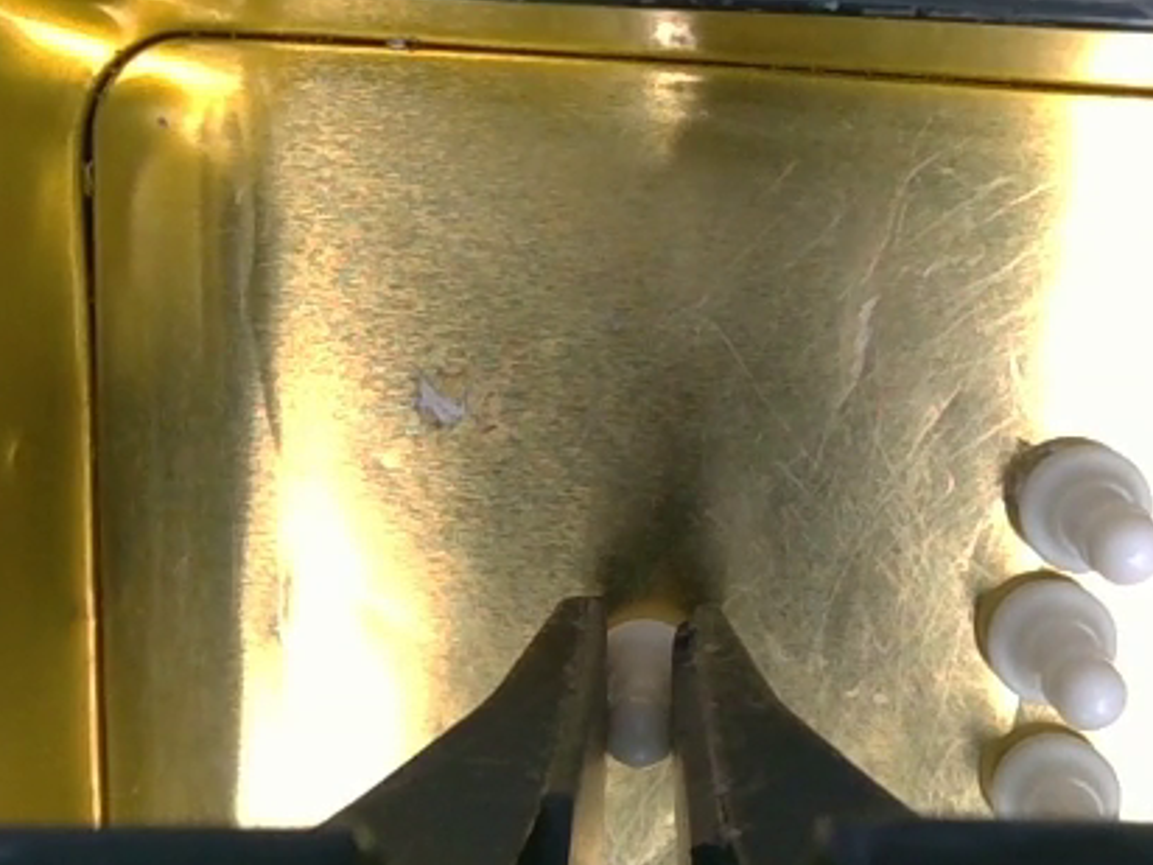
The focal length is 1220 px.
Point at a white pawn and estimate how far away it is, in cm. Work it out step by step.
Position in the image: (1081, 494)
Endpoints: (1076, 572), (1110, 448)
Span in pixels = √((1110 − 1076)² + (572 − 448)²) = 129 px
Actual span ≈ 1.5 cm
Distance = focal length × actual span ÷ span in pixels = 1220 × 1.5 ÷ 129 = 14.2 cm
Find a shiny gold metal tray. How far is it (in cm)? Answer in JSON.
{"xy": [407, 303], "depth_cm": 15.1}
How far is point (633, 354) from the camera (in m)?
0.15
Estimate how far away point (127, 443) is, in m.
0.16
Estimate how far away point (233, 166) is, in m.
0.15
